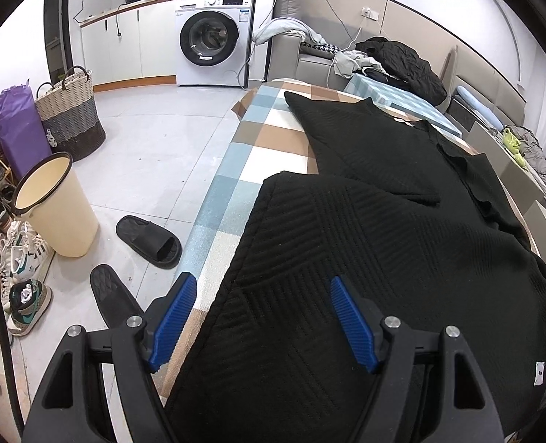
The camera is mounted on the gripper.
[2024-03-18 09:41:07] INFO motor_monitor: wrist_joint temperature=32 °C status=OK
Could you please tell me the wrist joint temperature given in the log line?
The log line gives the wrist joint temperature as 32 °C.
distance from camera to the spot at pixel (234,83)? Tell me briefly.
1.90 m, roughly.
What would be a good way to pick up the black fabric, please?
I'd suggest gently pinching a raised fold near its edge and lifting slowly so that it doesn't snag or drag.
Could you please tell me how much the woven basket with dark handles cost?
I'm sorry, but I can't tell the basket's price from a photo.
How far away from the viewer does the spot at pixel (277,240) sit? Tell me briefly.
Somewhere near 0.17 m.
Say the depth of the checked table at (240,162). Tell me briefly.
The depth is 0.27 m.
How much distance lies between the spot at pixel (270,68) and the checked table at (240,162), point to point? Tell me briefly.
Looks like 1.81 m.
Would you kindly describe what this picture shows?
It shows a room with a dark garment spread over a checked surface in front of two blue-tipped gripper fingers, with slippers and a bin on the pale floor to the left and a washing machine in the background.
